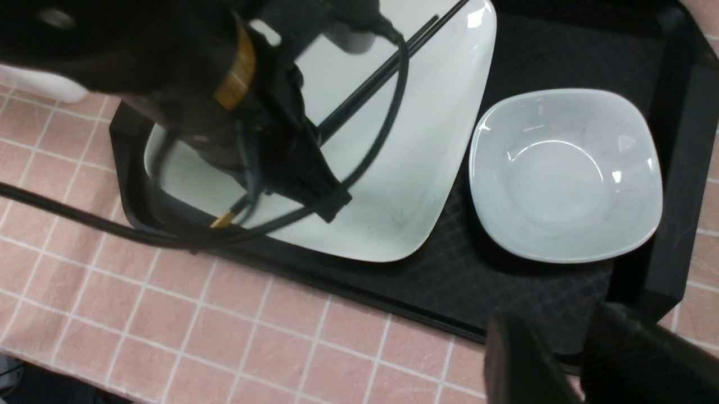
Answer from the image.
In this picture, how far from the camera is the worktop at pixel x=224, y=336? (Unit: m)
Estimated at 0.401 meters.
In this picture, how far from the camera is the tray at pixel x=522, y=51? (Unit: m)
Estimated at 0.423 meters.
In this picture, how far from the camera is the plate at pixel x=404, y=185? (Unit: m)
Estimated at 0.399 meters.
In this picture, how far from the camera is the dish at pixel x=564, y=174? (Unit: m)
Estimated at 0.392 meters.
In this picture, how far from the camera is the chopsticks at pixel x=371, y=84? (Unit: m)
Estimated at 0.421 meters.
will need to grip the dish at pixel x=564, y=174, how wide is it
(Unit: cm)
About 13.1 centimeters.
